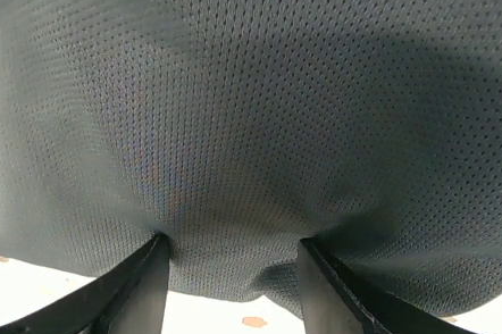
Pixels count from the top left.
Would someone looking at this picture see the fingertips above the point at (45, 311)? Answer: Yes.
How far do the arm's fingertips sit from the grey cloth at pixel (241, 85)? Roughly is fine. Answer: ~7 cm.
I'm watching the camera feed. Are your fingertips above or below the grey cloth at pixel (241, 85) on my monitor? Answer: Below.
